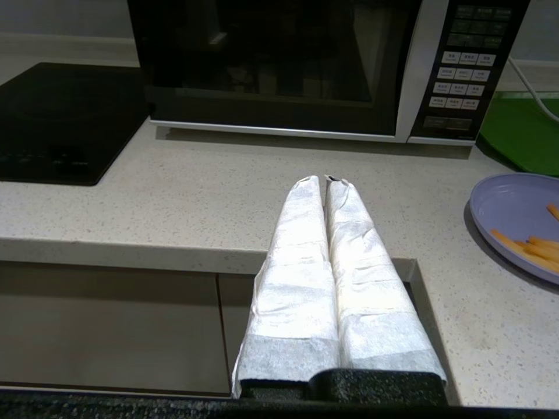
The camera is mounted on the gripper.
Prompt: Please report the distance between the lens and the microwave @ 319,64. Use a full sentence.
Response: The microwave @ 319,64 is at a depth of 19.3 inches.

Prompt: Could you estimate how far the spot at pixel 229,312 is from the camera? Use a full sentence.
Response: Measured from the camera, the spot at pixel 229,312 is 18.9 inches away.

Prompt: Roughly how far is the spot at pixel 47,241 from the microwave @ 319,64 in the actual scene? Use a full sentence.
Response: The 3D distance between the spot at pixel 47,241 and the microwave @ 319,64 comes to 15.1 inches.

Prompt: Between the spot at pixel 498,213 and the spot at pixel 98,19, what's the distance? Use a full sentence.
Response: The spot at pixel 98,19 lies at a distance from the spot at pixel 498,213 of about 33.7 inches.

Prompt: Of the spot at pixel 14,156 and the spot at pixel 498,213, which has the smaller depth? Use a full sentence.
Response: Of the spot at pixel 14,156 and the spot at pixel 498,213, the one in front from the camera's view is the spot at pixel 498,213.

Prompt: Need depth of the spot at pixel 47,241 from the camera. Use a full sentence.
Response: The spot at pixel 47,241 is at a depth of 15.9 inches.

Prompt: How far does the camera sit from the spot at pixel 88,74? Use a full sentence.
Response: The z-distance from the camera to the spot at pixel 88,74 is 29.9 inches.

